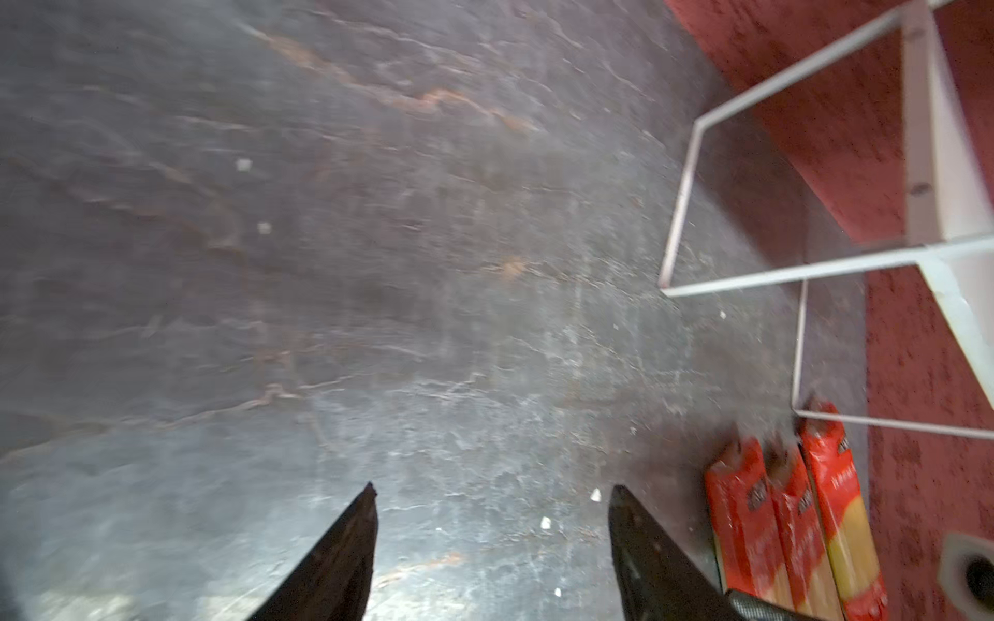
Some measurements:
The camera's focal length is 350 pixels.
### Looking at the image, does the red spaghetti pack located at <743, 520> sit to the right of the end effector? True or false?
True

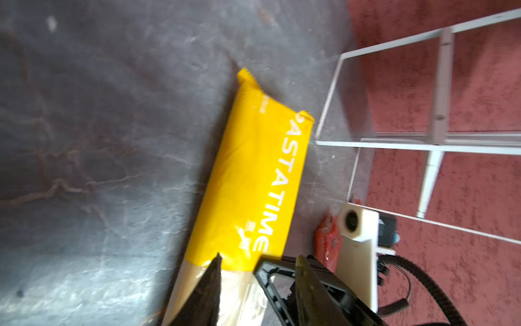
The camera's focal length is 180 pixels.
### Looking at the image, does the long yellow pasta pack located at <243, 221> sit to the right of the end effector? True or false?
False

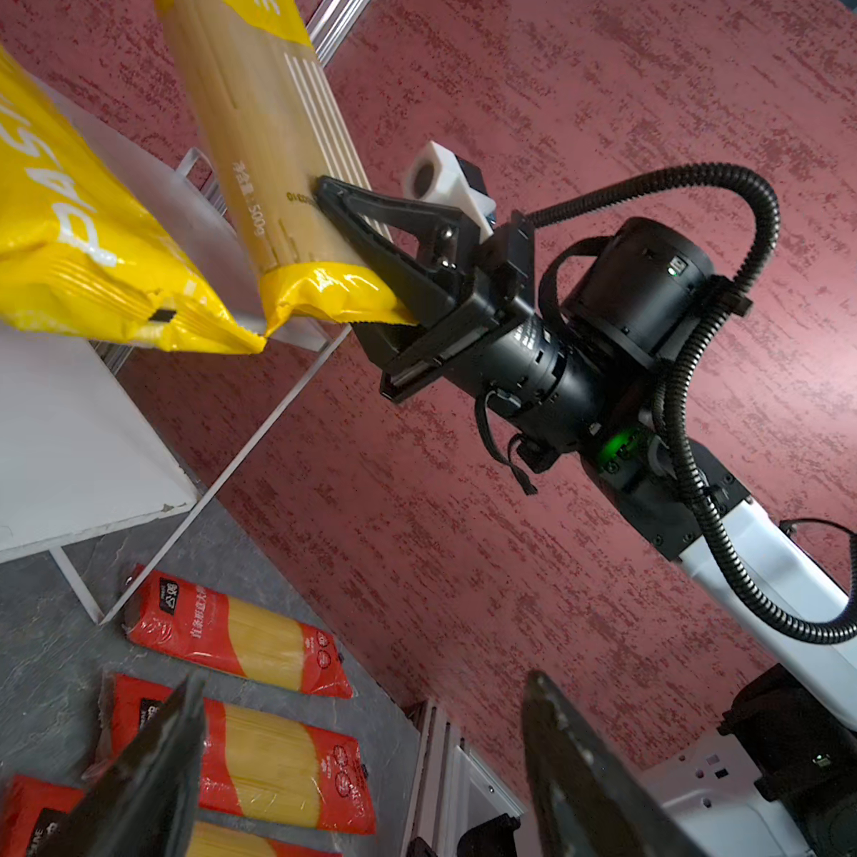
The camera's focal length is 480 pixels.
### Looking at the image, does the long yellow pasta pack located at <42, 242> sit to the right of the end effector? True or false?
False

